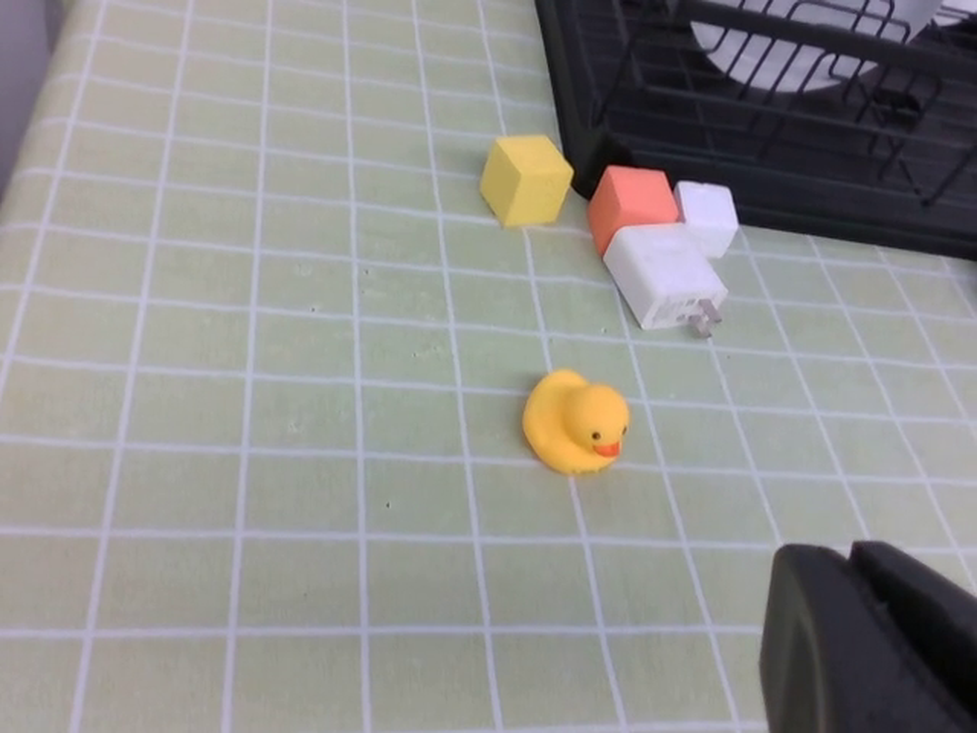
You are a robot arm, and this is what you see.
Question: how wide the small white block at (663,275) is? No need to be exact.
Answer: The real width of the small white block at (663,275) is roughly 5 cm.

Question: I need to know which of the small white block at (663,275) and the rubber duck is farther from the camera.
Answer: Between the small white block at (663,275) and the rubber duck, the object deeper in the scene is the small white block.

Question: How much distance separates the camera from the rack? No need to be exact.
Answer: The z-distance from the camera to the rack is 62 cm.

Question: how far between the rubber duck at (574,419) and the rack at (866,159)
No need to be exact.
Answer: The segment joining the rubber duck at (574,419) and the rack at (866,159) has a length of 35 cm.

